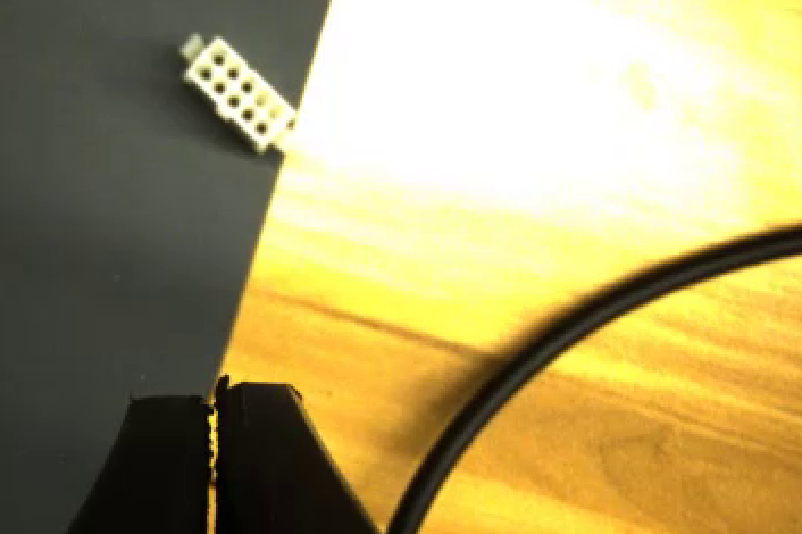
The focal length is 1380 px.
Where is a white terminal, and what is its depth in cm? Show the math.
Location: (241, 98)
Endpoints: (185, 43), (285, 140)
Apparent size = sqrt((285 - 185)**2 + (140 - 43)**2) = 139 px
True size ~ 2.8 cm
Depth = focal length * true size / apparent size = 1380 * 2.8 / 139 = 27.8 cm
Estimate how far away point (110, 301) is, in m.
0.270
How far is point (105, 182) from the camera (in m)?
0.266
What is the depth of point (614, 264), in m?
0.281
